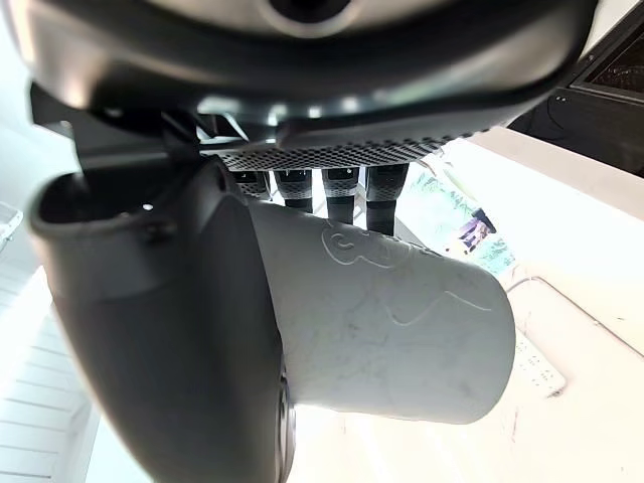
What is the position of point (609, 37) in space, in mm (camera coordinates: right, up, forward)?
(445, 328, 456)

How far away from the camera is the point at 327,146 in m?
0.060

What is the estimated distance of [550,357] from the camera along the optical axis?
2.418ft

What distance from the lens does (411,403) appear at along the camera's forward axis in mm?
89

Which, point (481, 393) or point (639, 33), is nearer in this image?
point (481, 393)

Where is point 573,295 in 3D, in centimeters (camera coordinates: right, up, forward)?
(60.7, -11.9, 73.8)

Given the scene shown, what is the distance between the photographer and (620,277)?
43.9 cm

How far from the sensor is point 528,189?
492 millimetres

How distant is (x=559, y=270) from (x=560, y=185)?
14.63 inches

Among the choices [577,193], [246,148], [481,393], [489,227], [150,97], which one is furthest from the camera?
[489,227]

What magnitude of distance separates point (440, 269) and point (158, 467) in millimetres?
86

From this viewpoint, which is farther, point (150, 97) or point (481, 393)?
point (481, 393)

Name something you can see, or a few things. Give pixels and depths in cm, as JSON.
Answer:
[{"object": "cup", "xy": [403, 322], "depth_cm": 8.7}]

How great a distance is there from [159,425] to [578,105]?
0.601m

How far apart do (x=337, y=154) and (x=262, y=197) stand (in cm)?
5.9

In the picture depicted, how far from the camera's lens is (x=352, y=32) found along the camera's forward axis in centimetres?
4.1

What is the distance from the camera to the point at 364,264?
0.090 meters

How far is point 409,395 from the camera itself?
8.8cm
